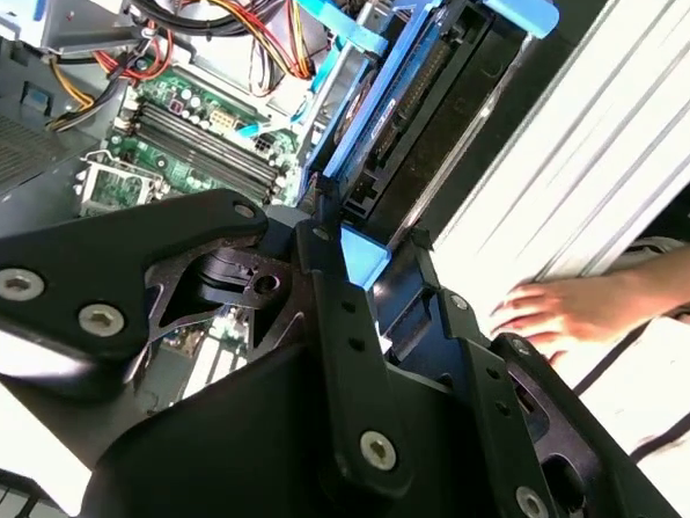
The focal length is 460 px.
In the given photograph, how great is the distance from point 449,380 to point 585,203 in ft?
1.45

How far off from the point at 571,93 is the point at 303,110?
25.2 centimetres

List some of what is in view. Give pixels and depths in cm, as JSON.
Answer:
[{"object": "disk", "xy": [412, 101], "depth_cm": 13.3}]

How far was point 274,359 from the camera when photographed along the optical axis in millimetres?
80

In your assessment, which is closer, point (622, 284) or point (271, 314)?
point (271, 314)

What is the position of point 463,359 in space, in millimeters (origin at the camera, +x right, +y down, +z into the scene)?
(25, 21, 96)

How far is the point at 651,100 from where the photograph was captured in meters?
0.42

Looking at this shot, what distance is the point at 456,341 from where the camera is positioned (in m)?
0.10

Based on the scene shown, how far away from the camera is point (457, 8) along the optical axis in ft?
0.41

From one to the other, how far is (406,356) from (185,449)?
76 millimetres

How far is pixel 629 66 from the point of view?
16.20 inches

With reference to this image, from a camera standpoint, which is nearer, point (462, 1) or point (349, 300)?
point (349, 300)

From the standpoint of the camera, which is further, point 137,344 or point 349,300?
point 349,300

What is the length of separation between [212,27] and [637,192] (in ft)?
1.40

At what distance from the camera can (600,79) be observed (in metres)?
0.42

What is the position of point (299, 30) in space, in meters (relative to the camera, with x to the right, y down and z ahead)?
(-0.033, -0.165, 0.329)

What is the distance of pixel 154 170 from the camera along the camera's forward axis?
432mm

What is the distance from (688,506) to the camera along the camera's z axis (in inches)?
17.78
